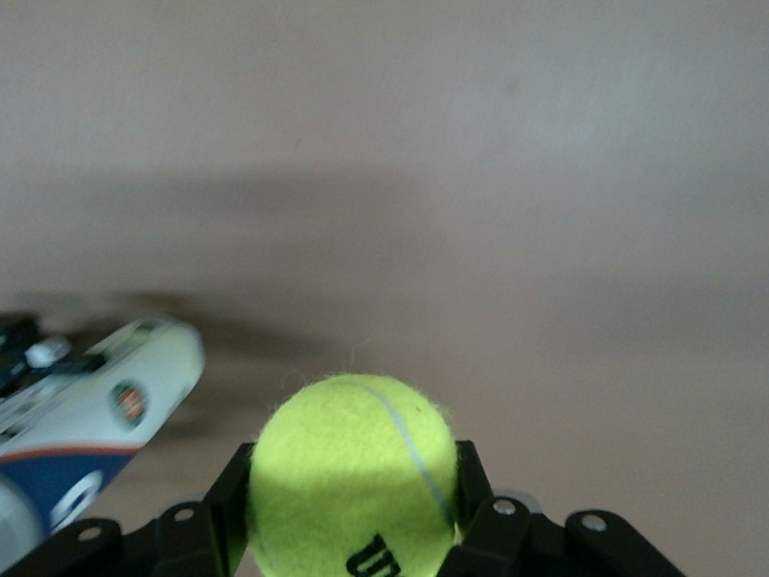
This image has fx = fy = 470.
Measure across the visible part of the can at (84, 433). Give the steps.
Real span ≈ 7.4 cm
Opposite edges: (44, 376), (115, 475)
Span in the image = sqrt((115 - 44)^2 + (475 - 376)^2) = 122 px
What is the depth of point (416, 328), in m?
0.38
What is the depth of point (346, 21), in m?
0.32
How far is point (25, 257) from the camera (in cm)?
37.5
